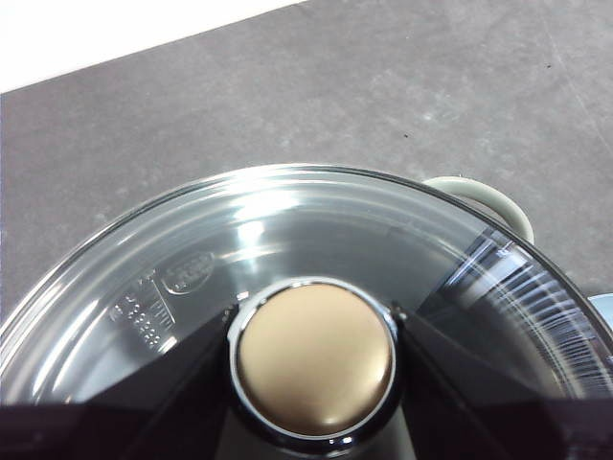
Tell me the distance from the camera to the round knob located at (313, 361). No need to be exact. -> 0.10 m
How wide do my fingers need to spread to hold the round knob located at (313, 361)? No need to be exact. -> 0.04 m
